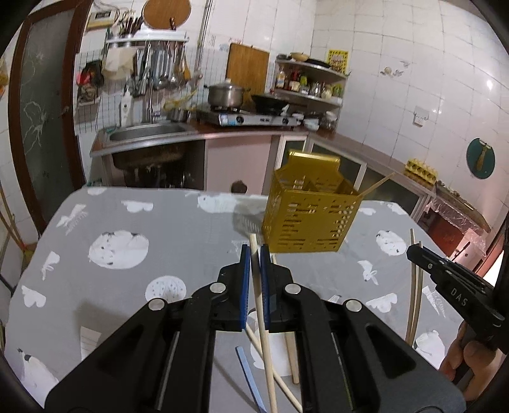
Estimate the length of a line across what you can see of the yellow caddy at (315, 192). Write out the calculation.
Physical span ≈ 18.5 cm
Opposite edges: (303, 252), (324, 155)
Apparent span = √((324 − 303)² + (252 − 155)²) = 99 px
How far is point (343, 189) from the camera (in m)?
0.359
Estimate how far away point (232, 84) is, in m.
1.142
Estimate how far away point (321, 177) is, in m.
0.360
